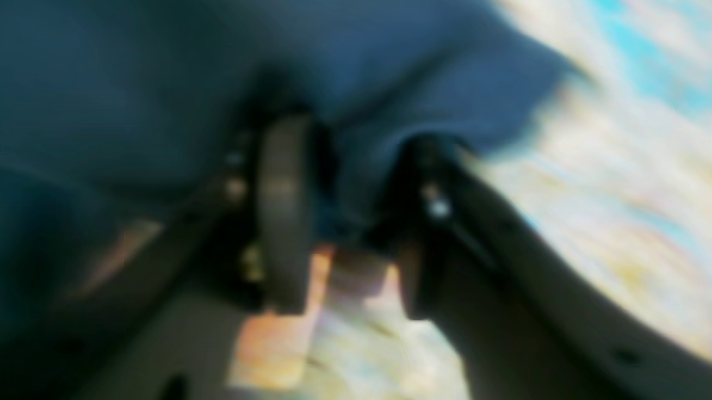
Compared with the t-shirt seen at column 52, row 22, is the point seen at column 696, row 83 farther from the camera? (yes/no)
Yes
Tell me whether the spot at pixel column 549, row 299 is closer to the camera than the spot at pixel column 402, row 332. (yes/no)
Yes
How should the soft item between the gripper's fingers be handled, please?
Pinch a fold of it firmly and lift it slowly so that it doesn't slip or snag.
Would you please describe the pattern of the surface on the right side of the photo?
It has a blurry, mottled pattern of cream and yellowish patches, with some light blue towards the top.
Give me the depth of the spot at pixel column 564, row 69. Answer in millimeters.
Roughly 182mm
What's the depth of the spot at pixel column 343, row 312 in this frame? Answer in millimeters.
Roughly 180mm
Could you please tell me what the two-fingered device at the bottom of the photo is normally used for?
Gripping and picking up objects
